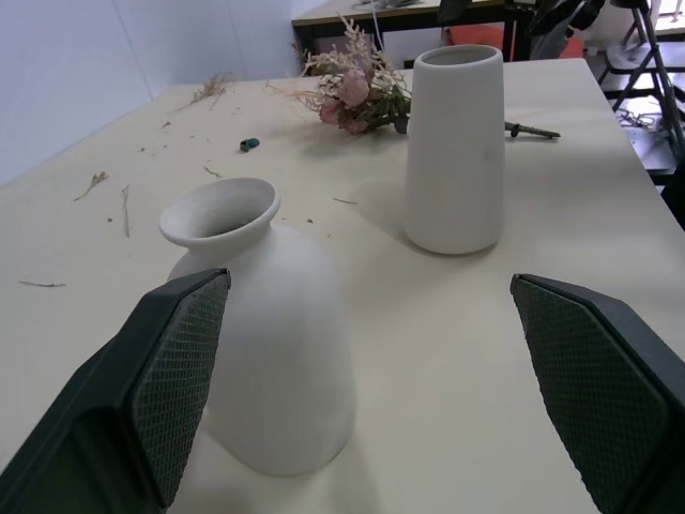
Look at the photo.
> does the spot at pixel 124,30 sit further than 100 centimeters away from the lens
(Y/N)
N
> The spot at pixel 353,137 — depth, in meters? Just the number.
0.508
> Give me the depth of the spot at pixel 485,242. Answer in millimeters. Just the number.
297
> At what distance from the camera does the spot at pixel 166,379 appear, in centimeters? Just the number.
6.7
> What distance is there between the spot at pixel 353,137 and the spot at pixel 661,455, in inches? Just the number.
19.0
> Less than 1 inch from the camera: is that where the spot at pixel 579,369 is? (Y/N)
N
